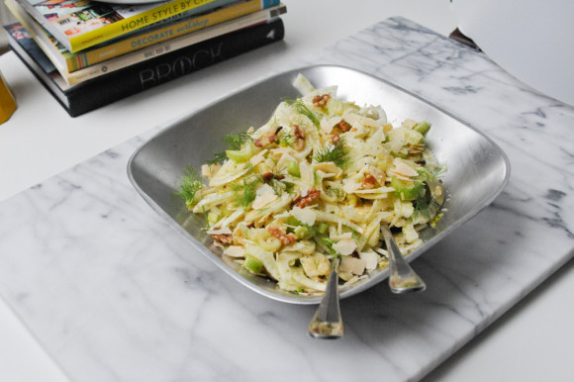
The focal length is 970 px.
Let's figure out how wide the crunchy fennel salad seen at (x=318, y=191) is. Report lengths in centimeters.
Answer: 22.6 cm
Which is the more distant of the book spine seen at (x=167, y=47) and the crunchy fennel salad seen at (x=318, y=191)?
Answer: the book spine
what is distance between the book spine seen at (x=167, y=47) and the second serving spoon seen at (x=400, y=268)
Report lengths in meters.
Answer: 0.472 m
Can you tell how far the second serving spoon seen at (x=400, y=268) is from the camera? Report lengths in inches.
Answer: 29.3 in
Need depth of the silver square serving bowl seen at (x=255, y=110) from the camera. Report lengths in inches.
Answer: 38.6 in
